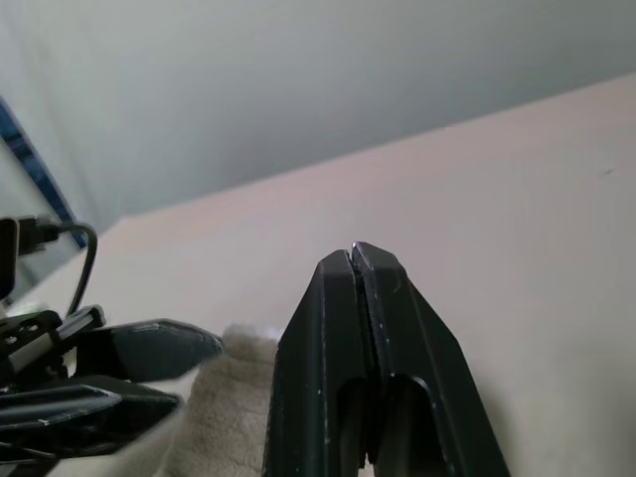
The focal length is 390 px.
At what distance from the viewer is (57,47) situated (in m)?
0.91

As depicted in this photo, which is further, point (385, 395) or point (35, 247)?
point (35, 247)

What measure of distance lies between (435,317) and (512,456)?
15.7 cm

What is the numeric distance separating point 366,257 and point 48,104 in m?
1.17

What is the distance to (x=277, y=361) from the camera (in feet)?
0.21

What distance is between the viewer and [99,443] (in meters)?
0.13

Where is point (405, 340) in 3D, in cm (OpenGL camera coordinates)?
(1.5, -1.6, -6.3)

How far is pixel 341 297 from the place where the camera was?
0.231ft

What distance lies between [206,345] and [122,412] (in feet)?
0.20

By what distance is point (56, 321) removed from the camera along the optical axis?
0.20 m

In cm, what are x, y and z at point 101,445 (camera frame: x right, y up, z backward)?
(-7.3, -7.2, -13.4)

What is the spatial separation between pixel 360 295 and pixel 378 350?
1.4 cm

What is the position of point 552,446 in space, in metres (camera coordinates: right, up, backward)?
(0.109, -0.095, -0.176)

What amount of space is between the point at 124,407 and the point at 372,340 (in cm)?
10.4

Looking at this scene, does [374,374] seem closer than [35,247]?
Yes

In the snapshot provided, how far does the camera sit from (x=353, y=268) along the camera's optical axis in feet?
0.27

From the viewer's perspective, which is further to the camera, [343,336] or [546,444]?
[546,444]

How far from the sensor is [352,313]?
67mm

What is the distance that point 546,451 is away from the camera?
0.17 meters

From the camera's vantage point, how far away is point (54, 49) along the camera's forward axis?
91.4cm

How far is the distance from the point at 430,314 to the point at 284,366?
2.7 centimetres
